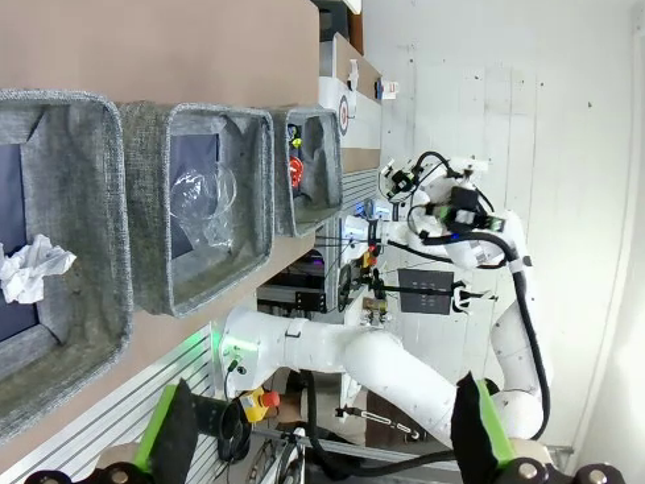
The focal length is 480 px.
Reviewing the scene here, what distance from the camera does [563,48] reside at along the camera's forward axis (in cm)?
300.8

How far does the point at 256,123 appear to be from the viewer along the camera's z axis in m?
0.670

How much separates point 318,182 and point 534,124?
109.49 inches

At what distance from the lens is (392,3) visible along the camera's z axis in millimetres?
3350

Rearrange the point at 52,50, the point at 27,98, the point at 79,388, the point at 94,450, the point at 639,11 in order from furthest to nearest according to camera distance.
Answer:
the point at 639,11
the point at 94,450
the point at 52,50
the point at 79,388
the point at 27,98

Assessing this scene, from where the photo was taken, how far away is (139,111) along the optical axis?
17.06 inches

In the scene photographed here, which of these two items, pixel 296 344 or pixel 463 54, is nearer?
pixel 296 344

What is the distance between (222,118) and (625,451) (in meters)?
3.304

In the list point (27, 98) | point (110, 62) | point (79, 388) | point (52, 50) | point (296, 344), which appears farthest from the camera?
point (296, 344)

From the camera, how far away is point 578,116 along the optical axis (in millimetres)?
3083

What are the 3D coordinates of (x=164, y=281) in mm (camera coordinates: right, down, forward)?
(-154, 38, 448)

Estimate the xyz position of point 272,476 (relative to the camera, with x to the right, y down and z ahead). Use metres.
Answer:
(-0.126, 0.614, 1.147)

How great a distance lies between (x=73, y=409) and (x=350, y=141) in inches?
77.40

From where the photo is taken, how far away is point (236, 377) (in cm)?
104.3

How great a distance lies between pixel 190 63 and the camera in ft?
1.925

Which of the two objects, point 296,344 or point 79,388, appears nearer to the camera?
point 79,388

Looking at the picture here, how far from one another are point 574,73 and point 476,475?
3.673 metres

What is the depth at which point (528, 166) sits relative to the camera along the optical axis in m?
3.281

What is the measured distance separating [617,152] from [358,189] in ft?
7.207

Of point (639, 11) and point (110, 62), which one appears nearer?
point (110, 62)

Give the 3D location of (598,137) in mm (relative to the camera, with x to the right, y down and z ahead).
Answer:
(2020, -778, 3059)

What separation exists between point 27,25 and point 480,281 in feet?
11.679

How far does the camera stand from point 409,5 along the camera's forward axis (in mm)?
3315
